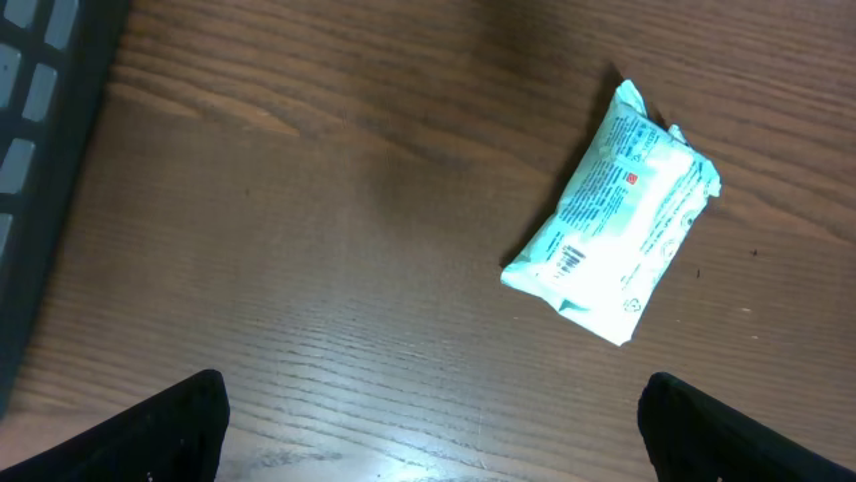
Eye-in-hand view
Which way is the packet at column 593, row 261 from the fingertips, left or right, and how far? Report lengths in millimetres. Probably 90 mm right.
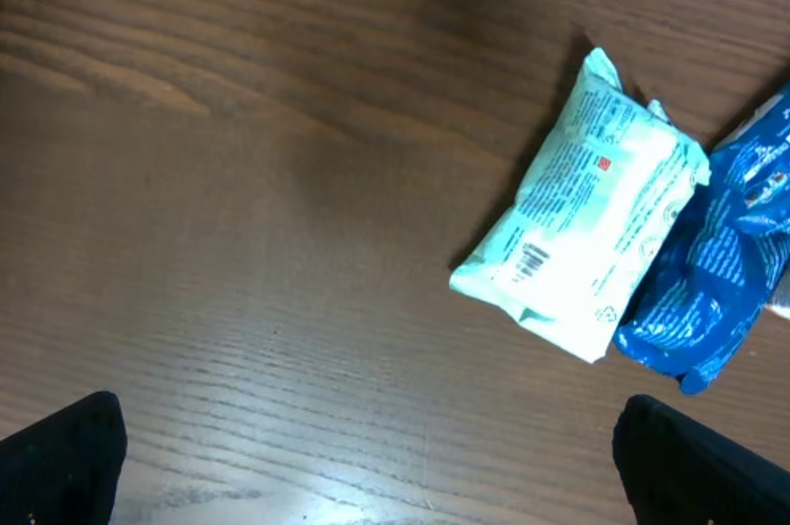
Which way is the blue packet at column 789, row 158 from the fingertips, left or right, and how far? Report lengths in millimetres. Probably 202 mm right.
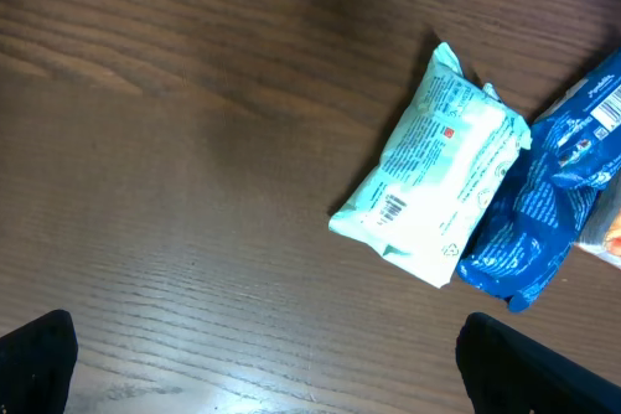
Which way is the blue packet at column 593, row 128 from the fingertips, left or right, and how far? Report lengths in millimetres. Probably 202 mm right.
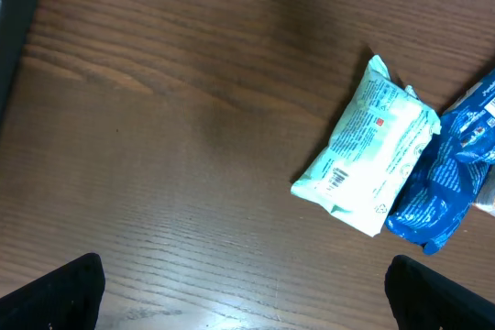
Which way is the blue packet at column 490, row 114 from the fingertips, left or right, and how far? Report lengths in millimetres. Probably 205 mm right.
